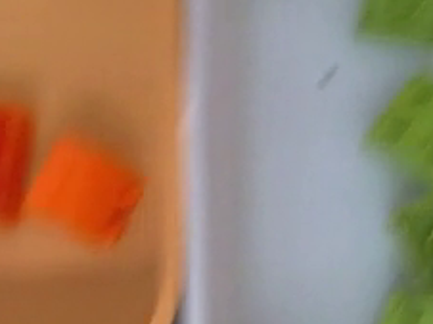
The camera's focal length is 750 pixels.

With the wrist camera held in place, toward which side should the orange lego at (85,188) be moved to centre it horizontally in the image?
Right
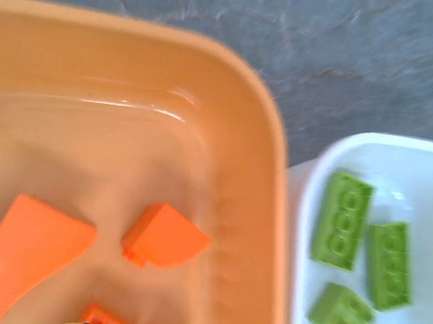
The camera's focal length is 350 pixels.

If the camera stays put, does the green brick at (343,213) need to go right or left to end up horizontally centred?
Left
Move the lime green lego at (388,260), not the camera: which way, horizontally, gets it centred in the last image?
Left
